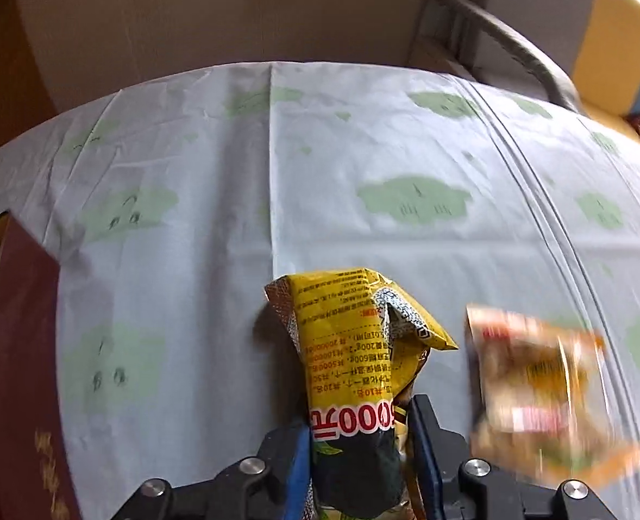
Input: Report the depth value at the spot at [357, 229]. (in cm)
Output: 17.7 cm or so.
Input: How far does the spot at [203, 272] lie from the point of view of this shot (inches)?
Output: Approximately 6.4 in.
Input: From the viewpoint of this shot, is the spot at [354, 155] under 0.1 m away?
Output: nope
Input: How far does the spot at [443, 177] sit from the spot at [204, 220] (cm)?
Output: They're about 15.0 cm apart.
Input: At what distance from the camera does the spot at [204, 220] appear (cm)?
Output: It's about 18.0 cm away.
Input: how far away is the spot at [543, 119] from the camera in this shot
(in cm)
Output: Around 27.7 cm.
